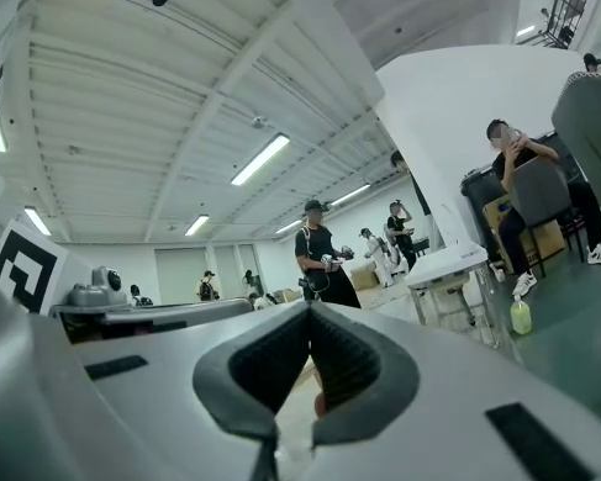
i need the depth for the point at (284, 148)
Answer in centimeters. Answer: I'd say 269.4 centimeters.
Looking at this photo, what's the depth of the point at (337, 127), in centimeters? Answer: 250.9 centimeters, roughly.
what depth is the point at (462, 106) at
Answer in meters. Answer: I'd say 1.601 meters.
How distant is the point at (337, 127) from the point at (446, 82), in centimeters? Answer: approx 187.6 centimeters
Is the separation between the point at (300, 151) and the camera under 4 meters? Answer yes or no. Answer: Yes
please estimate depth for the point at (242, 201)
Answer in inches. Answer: I'd say 161.8 inches.
